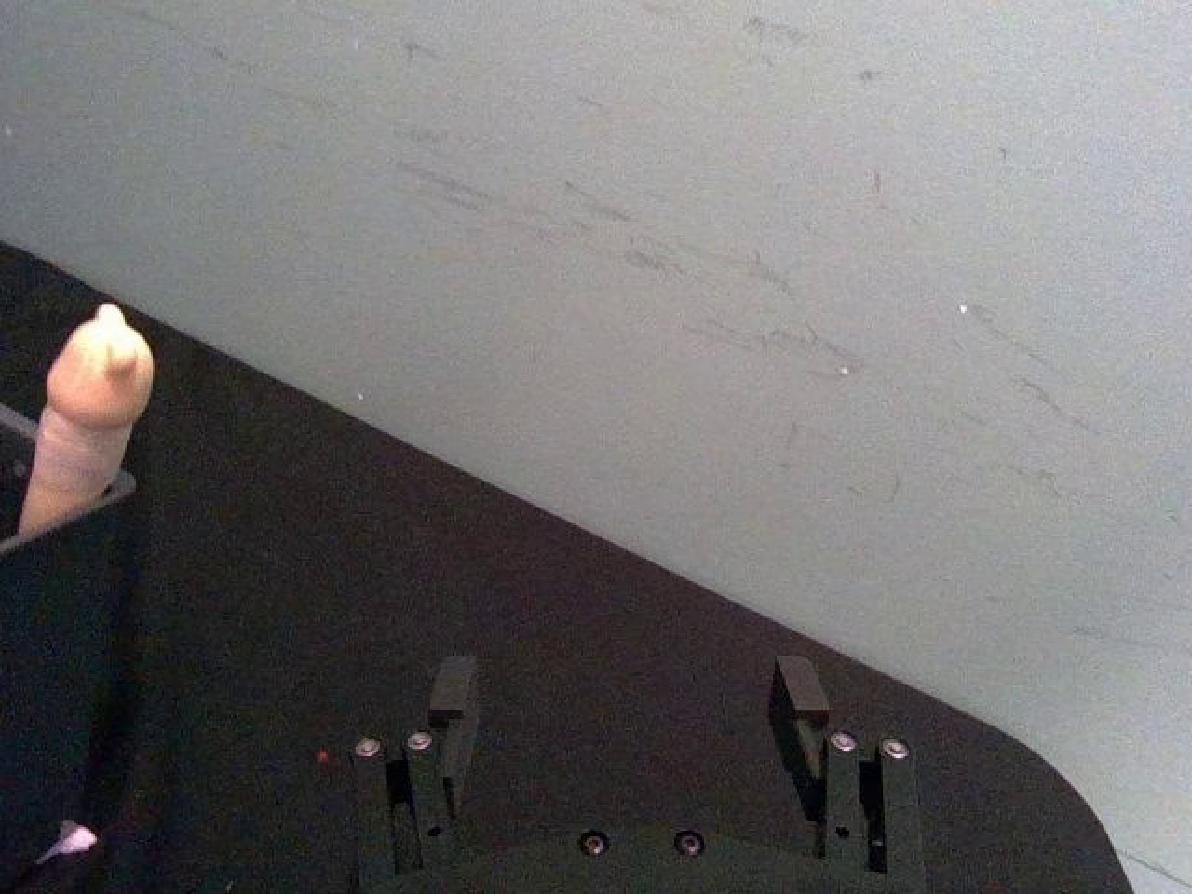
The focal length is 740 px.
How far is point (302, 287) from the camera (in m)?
0.456
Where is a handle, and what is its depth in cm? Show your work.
Pixel: (92, 421)
Edges: (70, 519), (115, 306)
Size in the image = sqrt((115 - 70)**2 + (519 - 306)**2) = 218 px
Actual size ~ 4.6 cm
Distance = focal length * actual size / size in the image = 740 * 4.6 / 218 = 15.6 cm
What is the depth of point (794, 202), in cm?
36.1
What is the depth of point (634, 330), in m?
0.406
